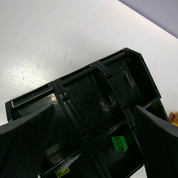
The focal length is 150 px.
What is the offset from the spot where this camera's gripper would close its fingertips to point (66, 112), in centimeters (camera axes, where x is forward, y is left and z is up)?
(18.5, 5.6, -3.5)

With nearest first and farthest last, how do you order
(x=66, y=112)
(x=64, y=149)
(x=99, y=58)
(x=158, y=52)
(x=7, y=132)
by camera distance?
(x=7, y=132) < (x=66, y=112) < (x=64, y=149) < (x=99, y=58) < (x=158, y=52)

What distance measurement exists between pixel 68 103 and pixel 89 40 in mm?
215

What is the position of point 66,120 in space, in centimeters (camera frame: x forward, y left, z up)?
(39.6, 6.1, -8.4)

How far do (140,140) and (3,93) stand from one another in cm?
35.8

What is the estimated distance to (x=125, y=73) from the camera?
468 millimetres

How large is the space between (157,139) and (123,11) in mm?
503

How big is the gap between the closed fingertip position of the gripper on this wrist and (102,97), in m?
0.290

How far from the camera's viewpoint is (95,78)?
1.407 feet

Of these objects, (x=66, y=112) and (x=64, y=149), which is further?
(x=64, y=149)

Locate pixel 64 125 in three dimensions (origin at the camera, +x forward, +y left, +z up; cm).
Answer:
(39.5, 6.7, -9.8)

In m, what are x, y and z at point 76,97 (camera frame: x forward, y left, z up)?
(0.416, 0.035, -0.024)

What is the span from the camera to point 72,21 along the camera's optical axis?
432 mm

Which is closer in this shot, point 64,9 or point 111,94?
point 111,94

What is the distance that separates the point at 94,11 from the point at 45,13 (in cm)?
14.7

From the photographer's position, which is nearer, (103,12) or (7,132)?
(7,132)

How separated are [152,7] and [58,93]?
0.417 m

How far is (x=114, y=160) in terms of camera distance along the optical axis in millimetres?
440

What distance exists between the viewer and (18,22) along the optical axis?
39.1cm

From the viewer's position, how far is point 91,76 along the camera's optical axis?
0.433 metres

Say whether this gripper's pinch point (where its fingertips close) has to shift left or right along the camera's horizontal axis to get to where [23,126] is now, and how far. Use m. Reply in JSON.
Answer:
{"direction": "left", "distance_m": 0.046}

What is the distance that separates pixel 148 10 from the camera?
0.481m

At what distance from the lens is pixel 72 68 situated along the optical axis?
0.423 metres

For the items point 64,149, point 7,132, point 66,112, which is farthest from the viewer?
point 64,149

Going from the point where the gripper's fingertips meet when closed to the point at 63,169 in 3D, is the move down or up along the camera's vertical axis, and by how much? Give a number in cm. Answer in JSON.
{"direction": "down", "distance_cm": 15.5}

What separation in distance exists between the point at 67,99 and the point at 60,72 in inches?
4.31

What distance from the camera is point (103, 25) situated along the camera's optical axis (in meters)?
0.461
